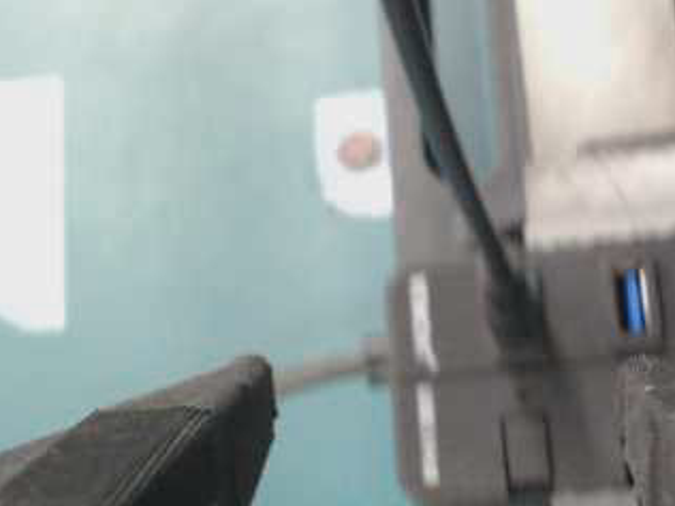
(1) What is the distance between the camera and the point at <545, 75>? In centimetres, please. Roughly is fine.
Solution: 29cm
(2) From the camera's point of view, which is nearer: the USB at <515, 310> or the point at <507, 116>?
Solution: The USB at <515, 310>
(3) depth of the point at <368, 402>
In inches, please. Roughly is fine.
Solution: 12in
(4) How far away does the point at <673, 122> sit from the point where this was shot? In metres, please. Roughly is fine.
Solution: 0.28m
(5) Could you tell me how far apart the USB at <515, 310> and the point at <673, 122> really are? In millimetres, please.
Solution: 72mm
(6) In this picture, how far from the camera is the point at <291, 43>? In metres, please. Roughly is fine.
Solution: 0.33m
